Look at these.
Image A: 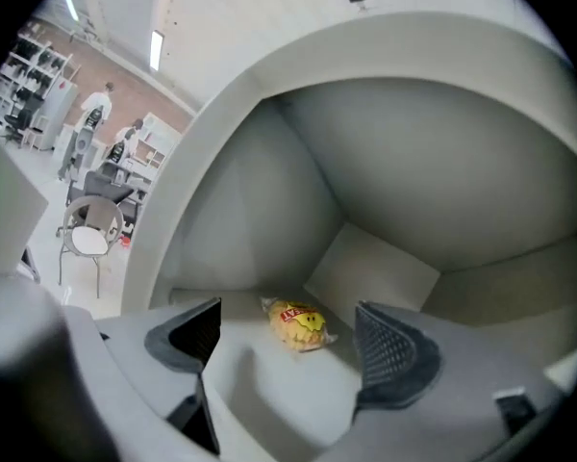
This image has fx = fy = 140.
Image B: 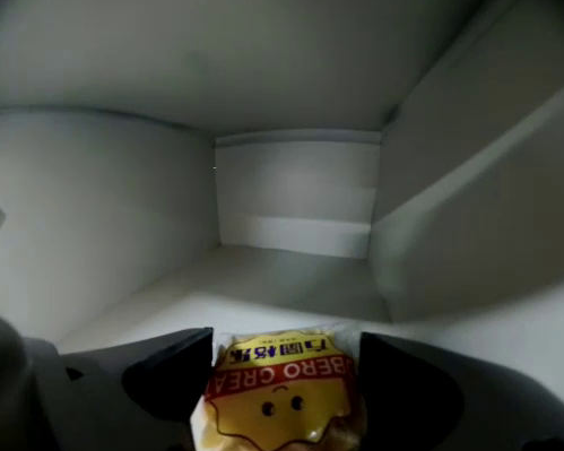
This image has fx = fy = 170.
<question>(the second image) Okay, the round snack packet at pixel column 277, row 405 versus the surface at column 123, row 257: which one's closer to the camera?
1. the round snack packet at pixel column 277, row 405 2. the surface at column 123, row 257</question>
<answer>1.</answer>
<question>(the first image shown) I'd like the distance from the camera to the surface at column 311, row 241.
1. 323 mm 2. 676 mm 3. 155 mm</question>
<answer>1.</answer>
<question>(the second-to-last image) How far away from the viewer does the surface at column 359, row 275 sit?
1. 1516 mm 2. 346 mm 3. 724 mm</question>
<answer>2.</answer>
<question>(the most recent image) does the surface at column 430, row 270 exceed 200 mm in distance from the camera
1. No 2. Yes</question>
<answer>1.</answer>
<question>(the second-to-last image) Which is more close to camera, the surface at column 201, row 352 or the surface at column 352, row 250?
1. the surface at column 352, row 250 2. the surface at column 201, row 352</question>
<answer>2.</answer>
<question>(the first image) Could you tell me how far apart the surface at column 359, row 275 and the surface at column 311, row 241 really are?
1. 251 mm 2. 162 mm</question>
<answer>2.</answer>
